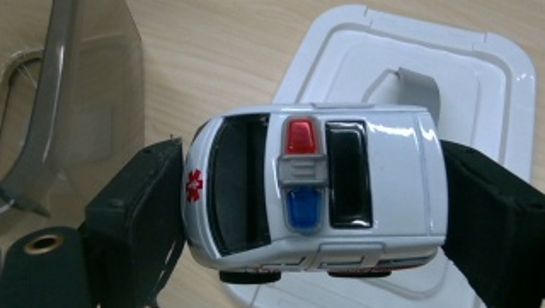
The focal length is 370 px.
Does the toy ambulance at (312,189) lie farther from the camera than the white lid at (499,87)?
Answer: no
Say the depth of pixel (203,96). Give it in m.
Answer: about 0.284 m
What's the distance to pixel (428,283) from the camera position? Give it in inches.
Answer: about 8.0 in
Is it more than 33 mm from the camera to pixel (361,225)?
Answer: yes
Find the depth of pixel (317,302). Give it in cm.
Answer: about 20.8 cm
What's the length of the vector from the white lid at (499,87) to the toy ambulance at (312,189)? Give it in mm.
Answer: about 246 mm
